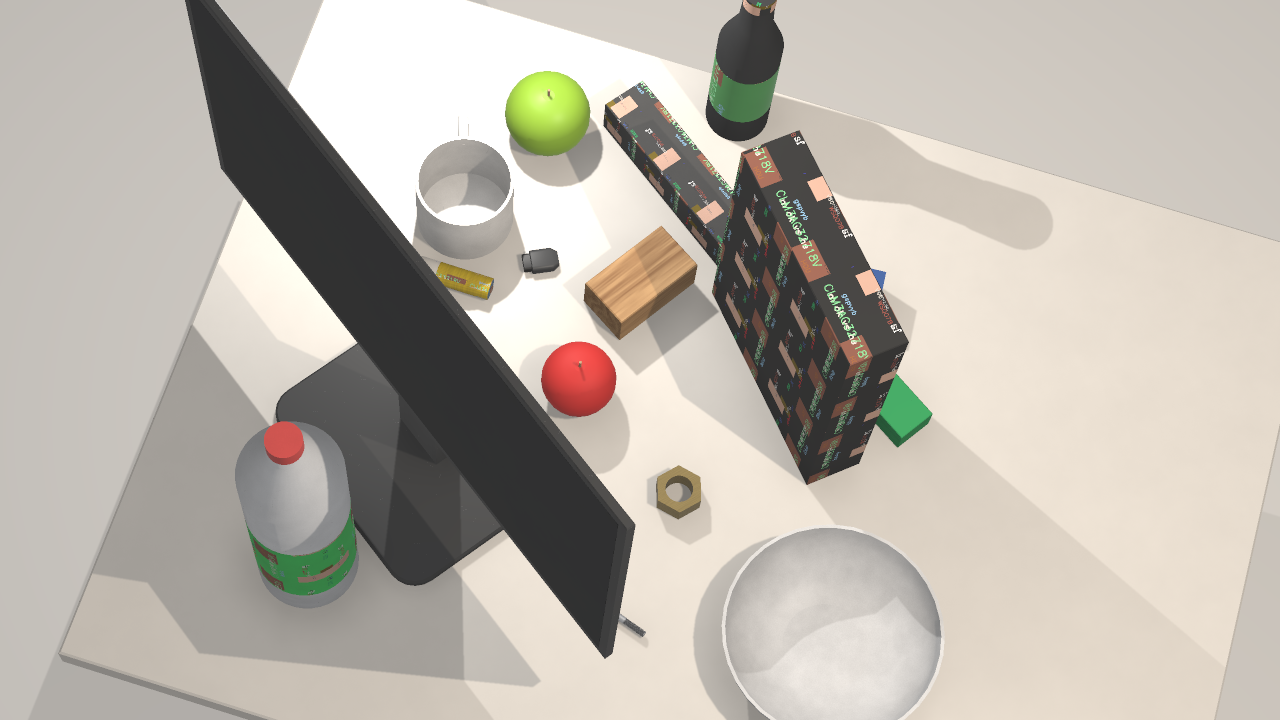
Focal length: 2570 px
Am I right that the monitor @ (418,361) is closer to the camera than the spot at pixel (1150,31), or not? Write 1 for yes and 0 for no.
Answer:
1
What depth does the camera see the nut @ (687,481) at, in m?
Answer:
2.29
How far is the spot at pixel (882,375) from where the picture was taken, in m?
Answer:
2.10
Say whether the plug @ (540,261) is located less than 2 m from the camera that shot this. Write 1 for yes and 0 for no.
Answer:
0
